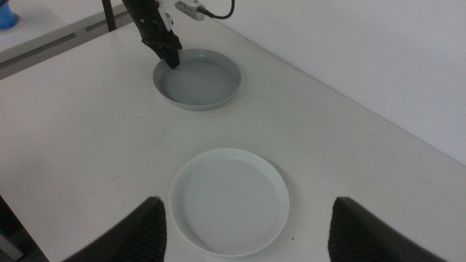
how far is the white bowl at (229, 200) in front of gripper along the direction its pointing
358 mm more.
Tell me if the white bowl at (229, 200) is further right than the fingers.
No.
